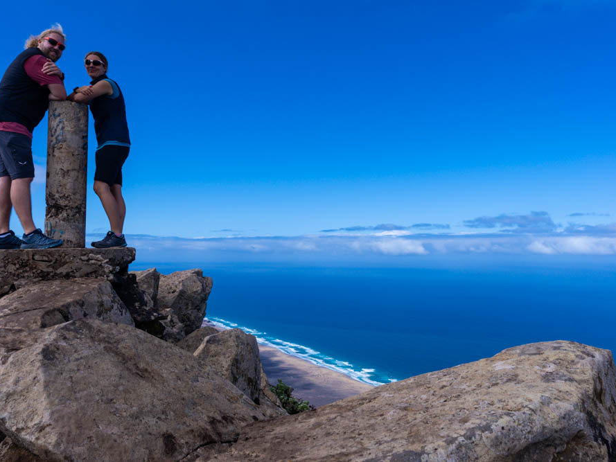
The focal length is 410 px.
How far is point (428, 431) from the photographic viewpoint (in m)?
2.80

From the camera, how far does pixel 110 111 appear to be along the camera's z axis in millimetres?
7616

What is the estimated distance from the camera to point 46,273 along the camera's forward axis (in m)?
6.75

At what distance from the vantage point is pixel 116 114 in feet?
25.1

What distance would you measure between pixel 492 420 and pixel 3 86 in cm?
826

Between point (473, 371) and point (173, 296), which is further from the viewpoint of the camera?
point (173, 296)

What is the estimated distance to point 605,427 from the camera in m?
3.13

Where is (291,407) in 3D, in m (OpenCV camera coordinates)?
(-0.93, 9.60, 22.21)

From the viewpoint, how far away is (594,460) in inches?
116

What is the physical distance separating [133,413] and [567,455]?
333 centimetres

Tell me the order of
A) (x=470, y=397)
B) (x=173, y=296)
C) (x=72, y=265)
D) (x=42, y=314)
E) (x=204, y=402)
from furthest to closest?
(x=173, y=296) → (x=72, y=265) → (x=42, y=314) → (x=204, y=402) → (x=470, y=397)

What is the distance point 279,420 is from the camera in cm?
407

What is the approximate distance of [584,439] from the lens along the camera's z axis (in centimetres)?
293

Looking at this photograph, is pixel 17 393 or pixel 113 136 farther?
pixel 113 136

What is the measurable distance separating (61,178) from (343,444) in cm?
708

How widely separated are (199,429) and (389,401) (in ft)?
5.71

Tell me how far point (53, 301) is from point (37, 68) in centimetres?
399

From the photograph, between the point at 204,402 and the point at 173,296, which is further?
the point at 173,296

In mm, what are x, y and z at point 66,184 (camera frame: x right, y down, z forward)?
(-4512, -865, 7518)

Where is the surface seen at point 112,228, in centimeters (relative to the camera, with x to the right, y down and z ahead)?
(-383, -4, 789)

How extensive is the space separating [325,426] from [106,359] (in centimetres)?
215

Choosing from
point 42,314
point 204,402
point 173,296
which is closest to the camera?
point 204,402

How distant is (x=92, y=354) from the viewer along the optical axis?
12.5 ft
